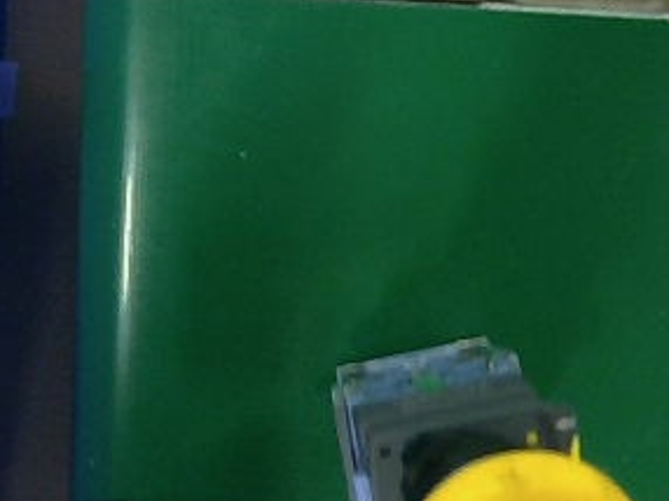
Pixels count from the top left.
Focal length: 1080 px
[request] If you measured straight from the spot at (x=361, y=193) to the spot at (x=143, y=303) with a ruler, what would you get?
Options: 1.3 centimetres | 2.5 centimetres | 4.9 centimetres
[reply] 4.9 centimetres
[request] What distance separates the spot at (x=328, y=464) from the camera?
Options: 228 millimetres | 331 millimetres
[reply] 228 millimetres
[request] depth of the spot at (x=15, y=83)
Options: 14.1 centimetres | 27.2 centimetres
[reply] 27.2 centimetres
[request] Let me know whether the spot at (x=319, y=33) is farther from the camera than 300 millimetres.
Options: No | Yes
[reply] No
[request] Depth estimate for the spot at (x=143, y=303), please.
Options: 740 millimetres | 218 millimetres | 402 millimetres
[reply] 218 millimetres
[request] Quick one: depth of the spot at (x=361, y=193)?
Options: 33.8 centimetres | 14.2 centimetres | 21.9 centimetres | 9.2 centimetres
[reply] 21.9 centimetres
